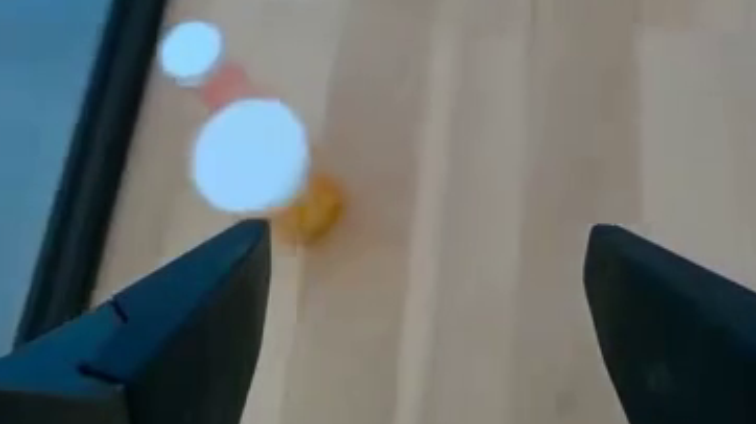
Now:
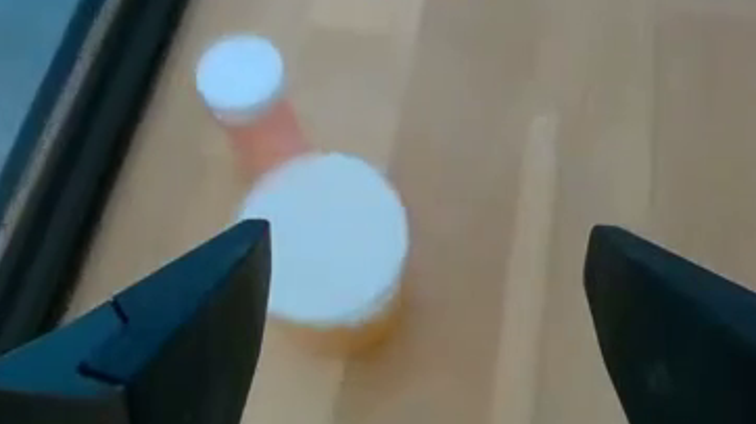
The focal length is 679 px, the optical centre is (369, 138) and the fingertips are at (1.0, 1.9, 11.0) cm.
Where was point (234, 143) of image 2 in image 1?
[202, 98]
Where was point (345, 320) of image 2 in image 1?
[270, 205]
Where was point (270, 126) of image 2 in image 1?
[221, 84]
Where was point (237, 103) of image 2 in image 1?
[190, 71]
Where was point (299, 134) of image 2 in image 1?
[249, 87]
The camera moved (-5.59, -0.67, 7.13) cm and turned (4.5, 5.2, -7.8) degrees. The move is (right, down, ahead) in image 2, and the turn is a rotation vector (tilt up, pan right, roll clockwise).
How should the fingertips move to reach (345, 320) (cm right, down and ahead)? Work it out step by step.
In image 1: (270, 205)
Lens distortion: small
Corrected for the turn = (270, 205) rotated by (-4.5, -5.2, 7.8) degrees = (193, 242)
Shift in x = 193 - 345 = -152 px
Pixels from centre = 193 - 369 = -176 px
Depth = (focal length · move right - pixels from centre · move ahead) / shift = (679 · (-5.59) - (-176) · 7.13) / (-152) = (-3795.61 - (-1254.88)) / (-152) = -2540.73 / (-152) = 16.7 cm
Right of the camera = (x - centre x) · depth / focal length = (345 - 369) · 16.7 / 679 = -0.6 cm
Down from the camera = (y - centre y) · depth / focal length = (320 - 138) · 16.7 / 679 = 4.5 cm
Offset = (right, down, depth) - fingertips = (-0.6, 4.5, 16.7) - (1.0, 1.9, 11.0) = (-1.6, 2.6, 5.7) cm
Would closing now pinch that exact spot? no
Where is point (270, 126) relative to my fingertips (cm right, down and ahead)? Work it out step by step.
In image 1: (221, 84)
Lens distortion: small
Corrected for the turn = (221, 84) rotated by (-4.5, -5.2, 7.8) degrees = (161, 112)
Shift in x = 161 - 270 = -109 px
Pixels from centre = 161 - 369 = -208 px
Depth = (focal length · move right - pixels from centre · move ahead) / shift = (679 · (-5.59) - (-208) · 7.13) / (-109) = (-3795.61 - (-1483.04)) / (-109) = -2312.57 / (-109) = 21.2 cm
Right of the camera = (x - centre x) · depth / focal length = (270 - 369) · 21.2 / 679 = -3.1 cm
Down from the camera = (y - centre y) · depth / focal length = (126 - 138) · 21.2 / 679 = -0.4 cm
Offset = (right, down, depth) - fingertips = (-3.1, -0.4, 21.2) - (1.0, 1.9, 11.0) = (-4.1, -2.3, 10.2) cm
Would closing now pinch that exact spot? no
